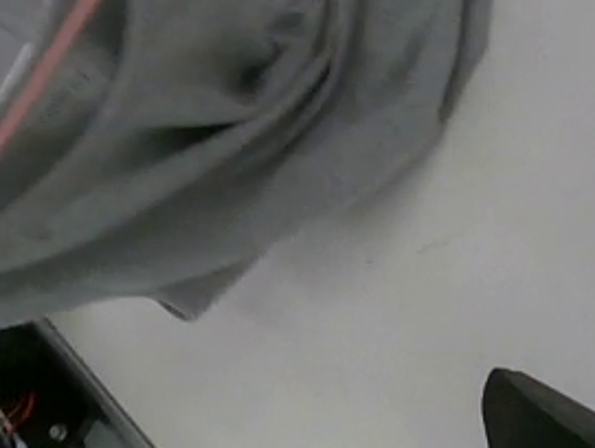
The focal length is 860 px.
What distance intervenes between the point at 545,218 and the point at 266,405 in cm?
21.5

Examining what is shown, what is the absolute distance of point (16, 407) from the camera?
673 millimetres

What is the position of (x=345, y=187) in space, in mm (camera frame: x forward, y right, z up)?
(516, 28, 21)

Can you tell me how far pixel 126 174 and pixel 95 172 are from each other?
1.8 cm

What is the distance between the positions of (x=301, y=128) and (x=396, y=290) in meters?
0.12

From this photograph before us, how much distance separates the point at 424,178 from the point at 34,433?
369 millimetres

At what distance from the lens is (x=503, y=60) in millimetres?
546

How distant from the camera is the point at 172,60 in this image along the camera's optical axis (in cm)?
35.5

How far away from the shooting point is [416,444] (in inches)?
19.81

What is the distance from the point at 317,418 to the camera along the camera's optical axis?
54.4 centimetres

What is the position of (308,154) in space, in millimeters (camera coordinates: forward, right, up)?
(497, 6, 39)

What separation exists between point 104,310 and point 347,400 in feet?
0.79

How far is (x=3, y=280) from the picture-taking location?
1.029 feet

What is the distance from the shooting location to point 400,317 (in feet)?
1.75

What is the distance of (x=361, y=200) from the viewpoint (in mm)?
573

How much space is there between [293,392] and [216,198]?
19.1 cm

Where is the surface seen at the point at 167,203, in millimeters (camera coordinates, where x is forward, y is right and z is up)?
(385, -59, 9)

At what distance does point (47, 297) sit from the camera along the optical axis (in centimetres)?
32.9
